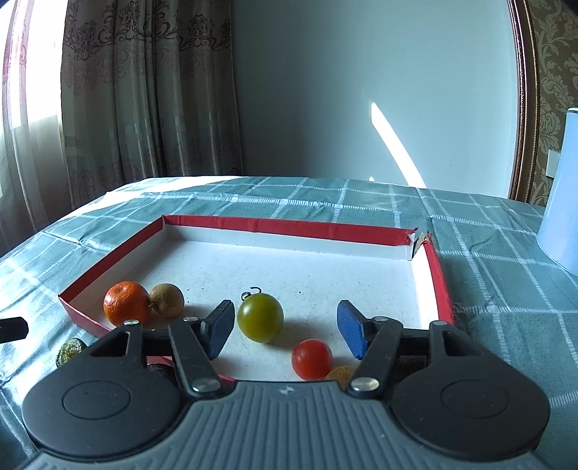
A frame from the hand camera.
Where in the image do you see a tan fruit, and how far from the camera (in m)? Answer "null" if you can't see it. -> (341, 372), 0.140 m
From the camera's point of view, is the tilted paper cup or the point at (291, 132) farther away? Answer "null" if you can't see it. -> null
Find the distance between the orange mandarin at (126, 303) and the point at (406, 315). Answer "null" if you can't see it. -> About 0.229 m.
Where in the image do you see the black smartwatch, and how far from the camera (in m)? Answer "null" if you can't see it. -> null
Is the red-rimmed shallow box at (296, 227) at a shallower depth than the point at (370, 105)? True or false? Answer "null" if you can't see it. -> True.
